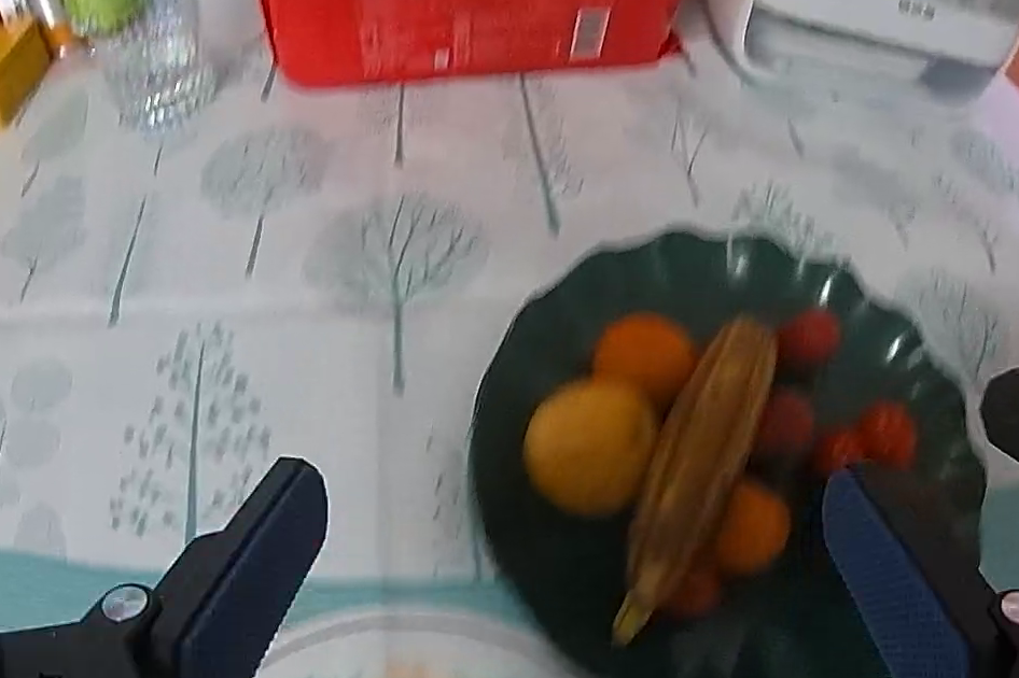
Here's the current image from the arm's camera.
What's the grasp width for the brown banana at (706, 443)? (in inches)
1.2 in
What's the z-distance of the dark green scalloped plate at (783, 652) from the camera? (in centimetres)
23.1 cm
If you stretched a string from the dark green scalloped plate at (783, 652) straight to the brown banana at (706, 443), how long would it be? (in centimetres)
10.3 cm
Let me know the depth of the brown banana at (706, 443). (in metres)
0.223 m
